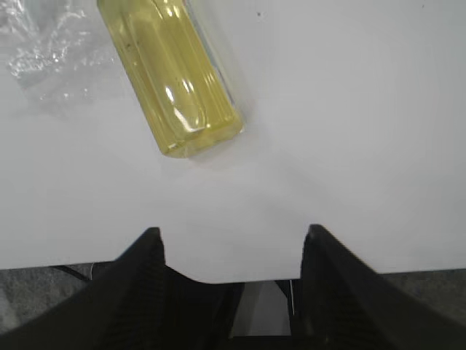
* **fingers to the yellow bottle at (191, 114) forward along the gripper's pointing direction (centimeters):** 13
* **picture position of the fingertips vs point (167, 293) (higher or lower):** higher
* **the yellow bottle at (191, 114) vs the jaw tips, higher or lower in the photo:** higher
